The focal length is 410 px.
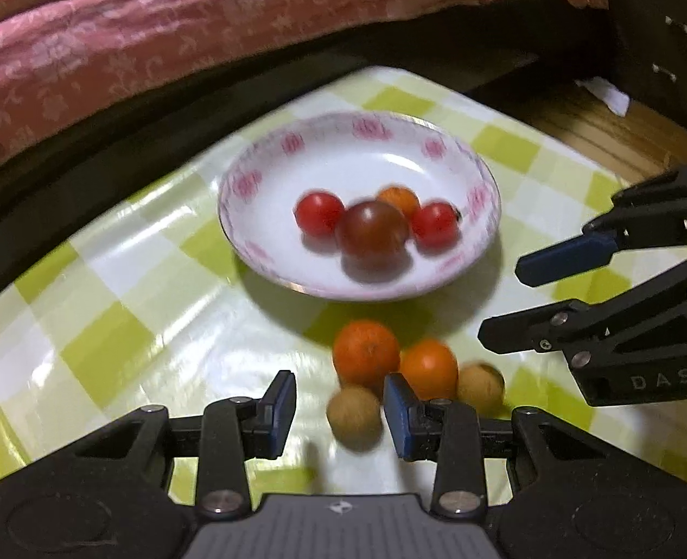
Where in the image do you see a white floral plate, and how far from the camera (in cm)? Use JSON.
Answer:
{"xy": [282, 257], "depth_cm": 24.2}

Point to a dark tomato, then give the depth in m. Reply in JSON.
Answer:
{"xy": [371, 231], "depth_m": 0.216}

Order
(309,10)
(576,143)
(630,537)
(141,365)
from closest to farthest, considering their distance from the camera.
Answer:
(630,537)
(141,365)
(309,10)
(576,143)

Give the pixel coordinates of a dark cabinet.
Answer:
(673, 56)

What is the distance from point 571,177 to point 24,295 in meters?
0.446

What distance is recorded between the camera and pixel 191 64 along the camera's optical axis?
0.279 meters

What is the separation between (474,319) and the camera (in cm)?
22.6

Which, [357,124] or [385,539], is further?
[357,124]

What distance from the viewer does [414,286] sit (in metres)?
0.206

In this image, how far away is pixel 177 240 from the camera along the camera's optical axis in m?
0.263

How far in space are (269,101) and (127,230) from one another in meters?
0.177

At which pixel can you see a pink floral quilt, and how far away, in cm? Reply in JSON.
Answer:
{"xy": [175, 17], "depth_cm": 24.9}

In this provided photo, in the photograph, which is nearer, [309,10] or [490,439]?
[490,439]

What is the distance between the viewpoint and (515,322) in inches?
5.72

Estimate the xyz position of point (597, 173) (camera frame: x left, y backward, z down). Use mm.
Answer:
(-231, -305, -98)

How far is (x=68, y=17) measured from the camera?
0.199 meters

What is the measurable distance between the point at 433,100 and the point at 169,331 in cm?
32.6

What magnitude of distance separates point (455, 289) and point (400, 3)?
1.193 feet

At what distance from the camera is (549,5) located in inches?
26.17

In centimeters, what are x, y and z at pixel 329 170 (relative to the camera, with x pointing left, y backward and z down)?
(1.1, -29.7, -8.2)

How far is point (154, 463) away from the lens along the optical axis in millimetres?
70
